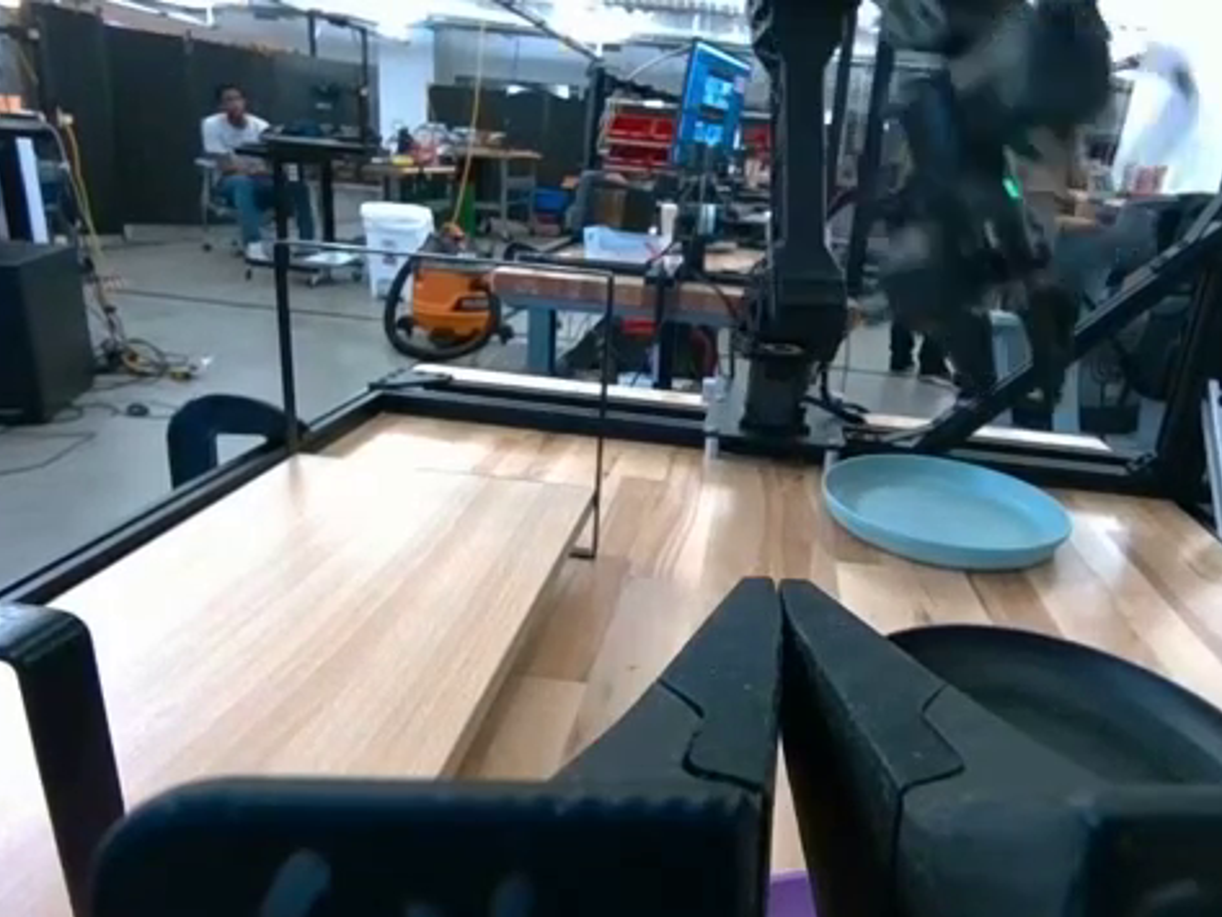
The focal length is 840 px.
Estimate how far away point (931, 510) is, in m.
0.666
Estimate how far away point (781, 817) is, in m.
0.340
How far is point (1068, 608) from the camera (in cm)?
53.8
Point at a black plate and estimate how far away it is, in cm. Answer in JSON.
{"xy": [1101, 711], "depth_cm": 41.6}
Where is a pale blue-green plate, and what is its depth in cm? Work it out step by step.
Position in the image: (952, 515)
Edge pixels: (825, 486), (1065, 539)
Span in the image = √((1065 - 825)² + (539 - 486)²) = 246 px
Actual span ≈ 18.0 cm
Distance = focal length · actual span / span in the image = 840 · 18.0 / 246 = 61.5 cm
